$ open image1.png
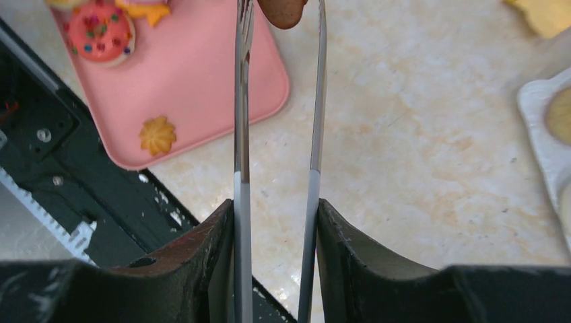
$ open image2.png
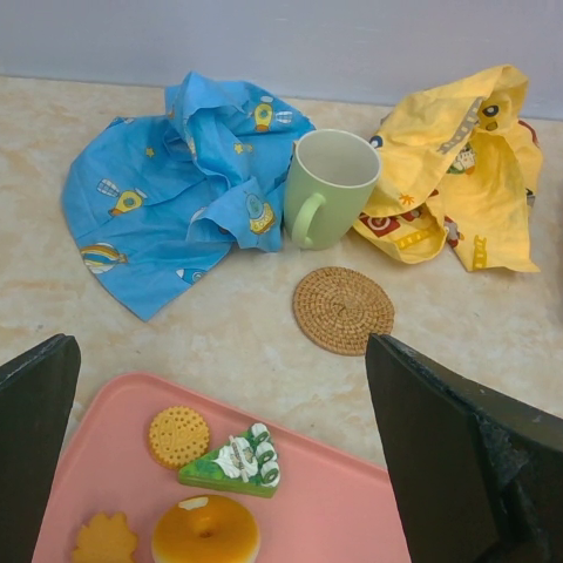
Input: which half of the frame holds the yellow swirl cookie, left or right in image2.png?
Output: Left.
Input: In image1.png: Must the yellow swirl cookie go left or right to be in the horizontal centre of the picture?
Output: Left.
